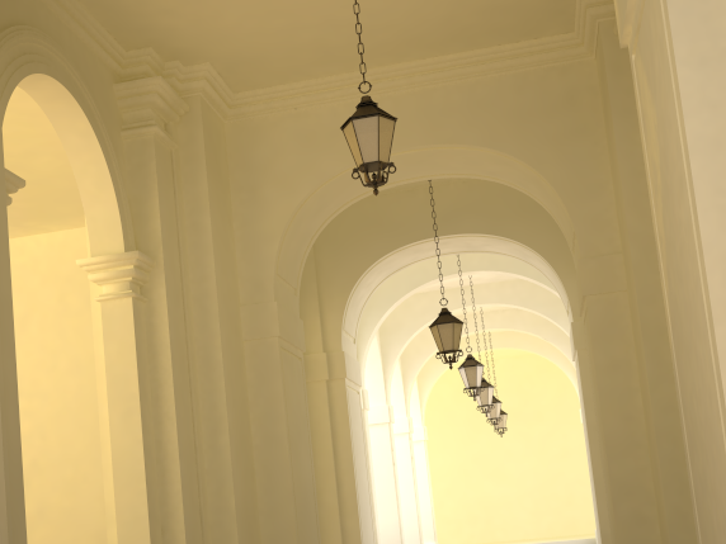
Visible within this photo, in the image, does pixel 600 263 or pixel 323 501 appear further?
pixel 323 501

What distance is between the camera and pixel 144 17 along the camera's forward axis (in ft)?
37.9

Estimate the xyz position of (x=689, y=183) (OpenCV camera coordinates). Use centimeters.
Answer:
(125, -33, 439)

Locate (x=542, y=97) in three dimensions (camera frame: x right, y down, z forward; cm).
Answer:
(207, -201, 1332)

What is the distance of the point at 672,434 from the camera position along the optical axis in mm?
11339

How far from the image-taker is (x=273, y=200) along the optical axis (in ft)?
44.7

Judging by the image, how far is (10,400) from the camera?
25.7 ft

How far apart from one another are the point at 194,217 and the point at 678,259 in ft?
27.7

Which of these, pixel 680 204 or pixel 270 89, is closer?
pixel 680 204

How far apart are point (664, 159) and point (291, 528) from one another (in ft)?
28.7

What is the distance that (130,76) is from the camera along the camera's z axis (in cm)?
1237

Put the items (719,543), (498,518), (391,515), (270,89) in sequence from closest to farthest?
(719,543), (270,89), (391,515), (498,518)

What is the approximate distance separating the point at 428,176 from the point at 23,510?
8.23m

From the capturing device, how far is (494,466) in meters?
38.7

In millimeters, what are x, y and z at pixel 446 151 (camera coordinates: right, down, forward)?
(990, -1433, 13687)

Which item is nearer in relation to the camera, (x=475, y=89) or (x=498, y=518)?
(x=475, y=89)

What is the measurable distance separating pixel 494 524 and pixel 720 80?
3535cm

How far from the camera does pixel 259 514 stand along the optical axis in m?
12.9

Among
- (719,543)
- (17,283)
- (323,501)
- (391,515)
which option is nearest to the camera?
(719,543)

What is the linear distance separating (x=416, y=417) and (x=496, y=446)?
19.5 ft

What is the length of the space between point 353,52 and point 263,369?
382 cm

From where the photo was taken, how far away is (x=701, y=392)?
4694 millimetres

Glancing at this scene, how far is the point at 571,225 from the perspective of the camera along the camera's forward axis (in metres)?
13.2
